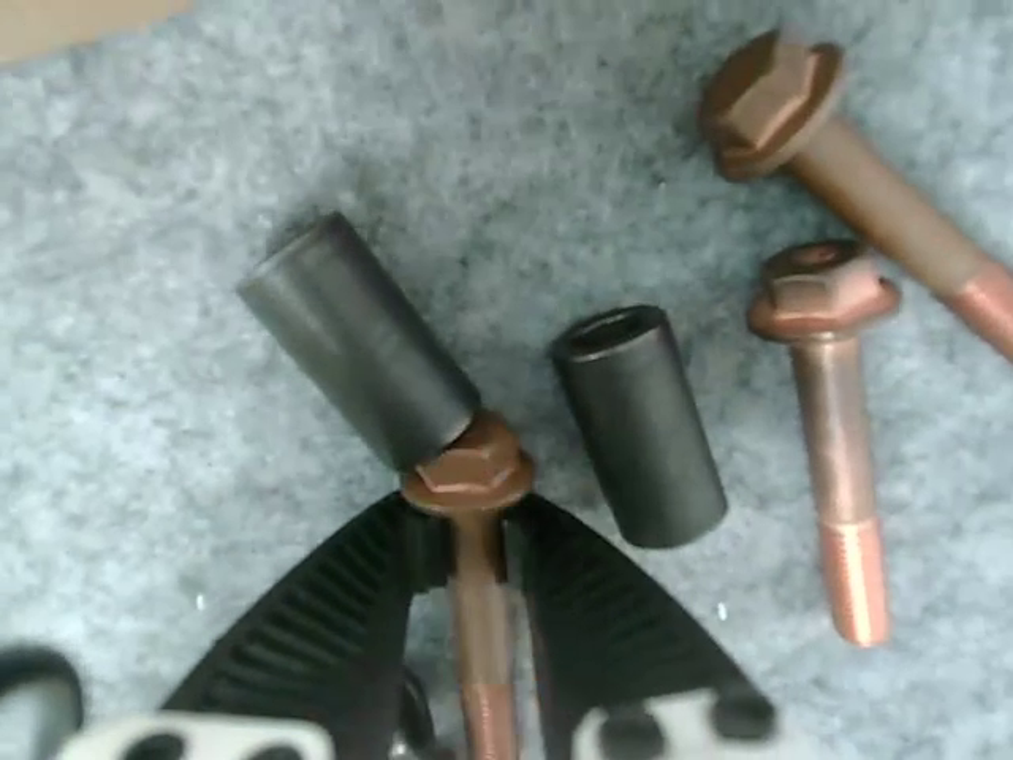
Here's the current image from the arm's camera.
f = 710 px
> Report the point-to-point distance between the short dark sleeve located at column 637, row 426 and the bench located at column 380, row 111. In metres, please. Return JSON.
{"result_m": 0.058}
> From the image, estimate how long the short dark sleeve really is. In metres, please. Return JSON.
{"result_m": 0.037}
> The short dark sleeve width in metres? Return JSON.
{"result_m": 0.018}
